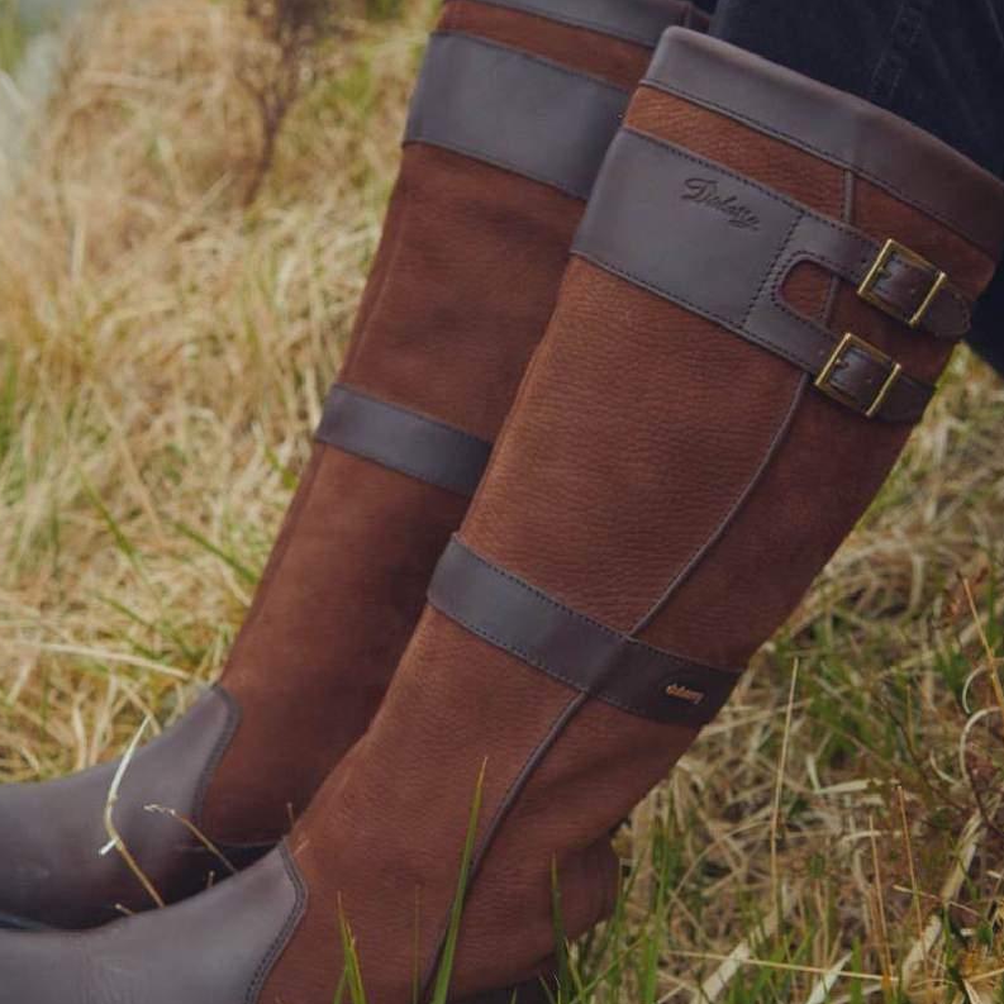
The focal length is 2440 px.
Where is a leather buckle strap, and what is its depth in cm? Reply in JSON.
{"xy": [748, 265], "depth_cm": 92.1}
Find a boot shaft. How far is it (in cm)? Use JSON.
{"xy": [647, 509], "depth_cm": 95.7}
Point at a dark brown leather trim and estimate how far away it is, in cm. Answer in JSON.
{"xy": [841, 134], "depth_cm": 90.7}
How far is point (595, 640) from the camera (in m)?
0.970
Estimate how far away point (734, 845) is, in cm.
120.2
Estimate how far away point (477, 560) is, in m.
0.983
